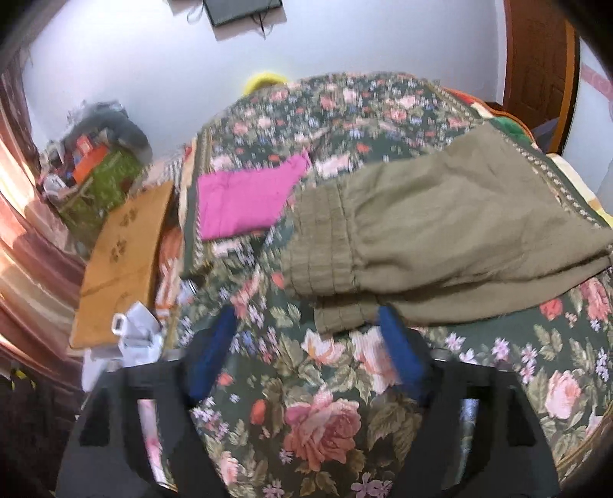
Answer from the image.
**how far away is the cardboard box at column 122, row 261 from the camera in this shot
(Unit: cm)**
~46 cm

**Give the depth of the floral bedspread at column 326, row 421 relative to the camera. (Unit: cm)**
~12 cm

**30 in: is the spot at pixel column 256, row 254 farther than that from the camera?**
no

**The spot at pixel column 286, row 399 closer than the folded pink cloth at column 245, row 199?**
yes

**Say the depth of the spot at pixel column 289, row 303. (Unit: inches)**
~8 in

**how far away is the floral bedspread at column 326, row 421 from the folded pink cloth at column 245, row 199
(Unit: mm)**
~390 mm

